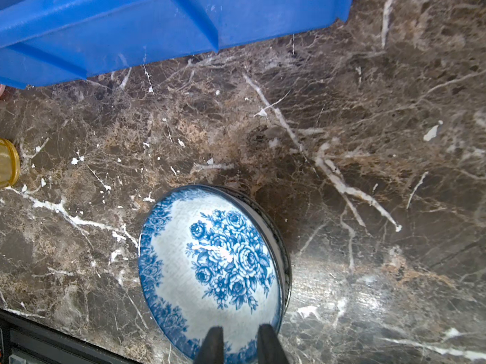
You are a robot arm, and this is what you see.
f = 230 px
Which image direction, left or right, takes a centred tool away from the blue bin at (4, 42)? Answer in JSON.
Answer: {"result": "right"}
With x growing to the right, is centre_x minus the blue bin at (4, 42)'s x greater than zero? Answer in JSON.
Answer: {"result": "yes"}
